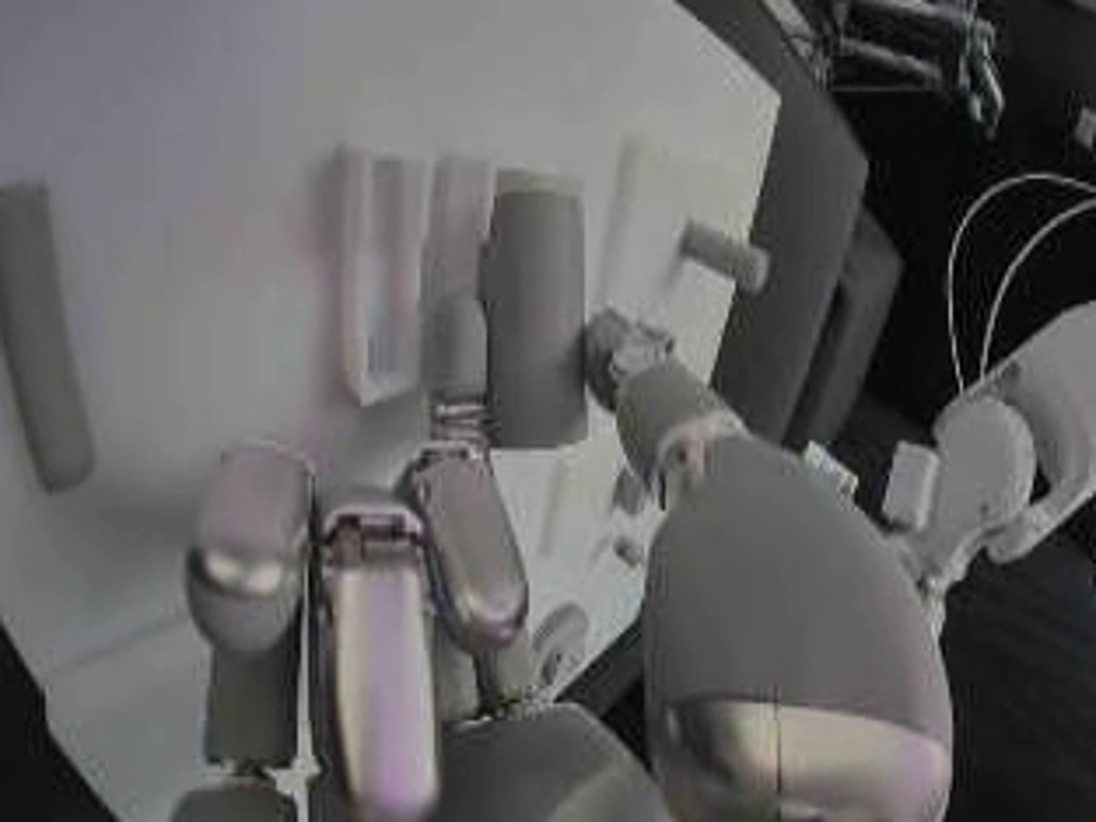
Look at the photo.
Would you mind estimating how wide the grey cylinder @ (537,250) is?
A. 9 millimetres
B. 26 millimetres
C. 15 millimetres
B. 26 millimetres
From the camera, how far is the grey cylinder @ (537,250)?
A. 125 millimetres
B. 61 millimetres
A. 125 millimetres
